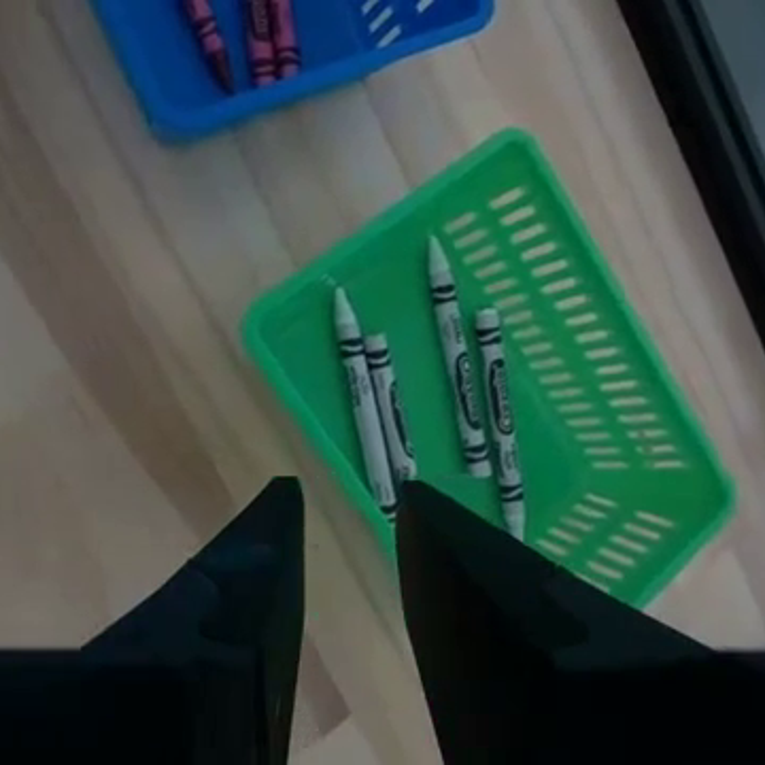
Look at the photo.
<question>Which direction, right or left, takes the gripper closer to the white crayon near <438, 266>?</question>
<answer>Right.</answer>
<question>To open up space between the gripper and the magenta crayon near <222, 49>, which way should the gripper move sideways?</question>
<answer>Right.</answer>
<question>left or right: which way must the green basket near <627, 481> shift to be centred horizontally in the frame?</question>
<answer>Left.</answer>
